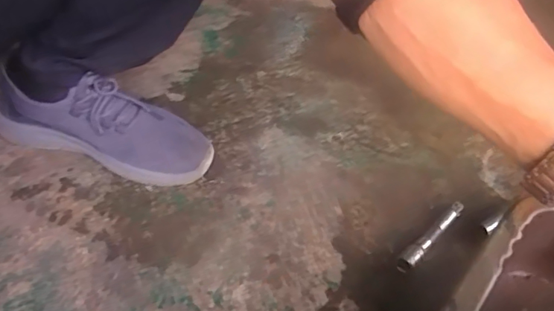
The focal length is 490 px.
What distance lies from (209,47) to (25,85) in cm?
30.2

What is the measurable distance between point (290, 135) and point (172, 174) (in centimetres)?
17.0

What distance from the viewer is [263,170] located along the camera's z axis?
59.5 cm

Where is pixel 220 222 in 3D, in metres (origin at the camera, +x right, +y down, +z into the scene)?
(-0.063, 0.074, 0.543)

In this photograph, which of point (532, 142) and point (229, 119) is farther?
point (229, 119)

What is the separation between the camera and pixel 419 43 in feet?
0.851

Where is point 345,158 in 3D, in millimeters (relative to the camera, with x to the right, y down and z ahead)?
(88, 4, 626)

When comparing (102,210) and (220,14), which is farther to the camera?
(220,14)

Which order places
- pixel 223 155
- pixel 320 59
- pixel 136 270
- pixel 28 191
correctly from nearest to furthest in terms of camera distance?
pixel 136 270 < pixel 28 191 < pixel 223 155 < pixel 320 59

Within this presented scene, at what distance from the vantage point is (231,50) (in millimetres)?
758

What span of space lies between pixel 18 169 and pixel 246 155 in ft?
0.867

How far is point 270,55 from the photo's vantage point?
2.477 ft

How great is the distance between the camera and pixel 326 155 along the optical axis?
0.627 metres

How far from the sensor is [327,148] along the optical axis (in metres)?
0.634

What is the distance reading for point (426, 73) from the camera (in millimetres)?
266

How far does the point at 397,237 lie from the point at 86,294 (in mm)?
329

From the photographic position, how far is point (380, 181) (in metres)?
0.602

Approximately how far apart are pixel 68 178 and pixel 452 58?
18.00 inches

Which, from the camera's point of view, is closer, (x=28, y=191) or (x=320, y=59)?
(x=28, y=191)

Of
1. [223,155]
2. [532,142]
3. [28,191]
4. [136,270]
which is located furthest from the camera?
[223,155]

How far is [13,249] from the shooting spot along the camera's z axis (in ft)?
1.607

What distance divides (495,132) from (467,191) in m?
0.366

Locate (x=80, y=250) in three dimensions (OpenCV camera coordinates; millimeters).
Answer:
(-202, 98, 501)
